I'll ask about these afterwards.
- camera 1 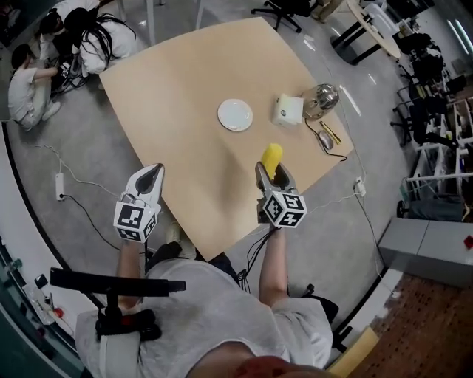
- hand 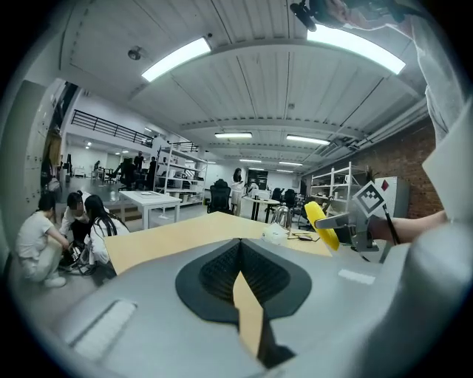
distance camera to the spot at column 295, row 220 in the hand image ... 11.4 feet
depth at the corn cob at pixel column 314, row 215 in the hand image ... 0.9 feet
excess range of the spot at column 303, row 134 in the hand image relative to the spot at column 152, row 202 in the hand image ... 6.0 feet
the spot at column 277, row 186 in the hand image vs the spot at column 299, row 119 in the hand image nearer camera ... the spot at column 299, row 119 in the hand image
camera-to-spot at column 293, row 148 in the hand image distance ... 13.2 feet
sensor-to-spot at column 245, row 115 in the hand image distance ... 8.4 feet
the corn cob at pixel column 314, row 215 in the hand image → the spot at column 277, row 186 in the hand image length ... 16.7 feet
